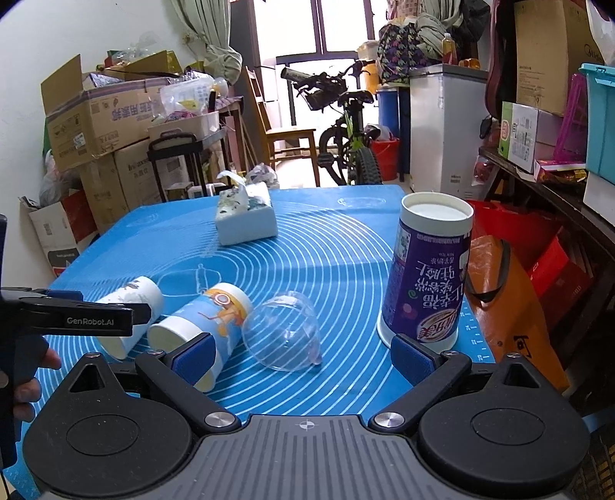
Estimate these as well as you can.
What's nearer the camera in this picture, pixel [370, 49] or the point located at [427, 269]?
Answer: the point located at [427, 269]
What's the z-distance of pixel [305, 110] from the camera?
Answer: 270.5cm
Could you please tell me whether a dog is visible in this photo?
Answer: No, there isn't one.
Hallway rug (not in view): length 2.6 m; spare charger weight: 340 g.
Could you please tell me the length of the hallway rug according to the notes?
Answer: The hallway rug is noted as 2.6 m long.
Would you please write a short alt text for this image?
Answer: Robot gripper facing cups and a canister in a cluttered room
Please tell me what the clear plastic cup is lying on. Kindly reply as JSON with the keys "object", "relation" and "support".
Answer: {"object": "clear plastic cup", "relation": "on", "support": "blue table surface"}
